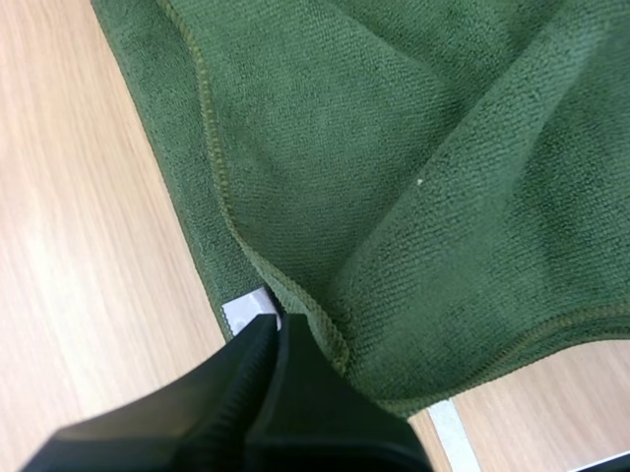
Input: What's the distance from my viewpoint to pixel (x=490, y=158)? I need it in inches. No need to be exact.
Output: 6 inches.
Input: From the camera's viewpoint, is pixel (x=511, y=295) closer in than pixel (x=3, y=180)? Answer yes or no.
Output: Yes.
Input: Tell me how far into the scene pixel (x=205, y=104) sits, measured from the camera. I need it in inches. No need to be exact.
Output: 7 inches.
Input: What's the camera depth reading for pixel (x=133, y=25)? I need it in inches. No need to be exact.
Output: 8 inches.
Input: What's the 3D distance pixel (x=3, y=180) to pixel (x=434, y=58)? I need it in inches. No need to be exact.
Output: 9 inches.
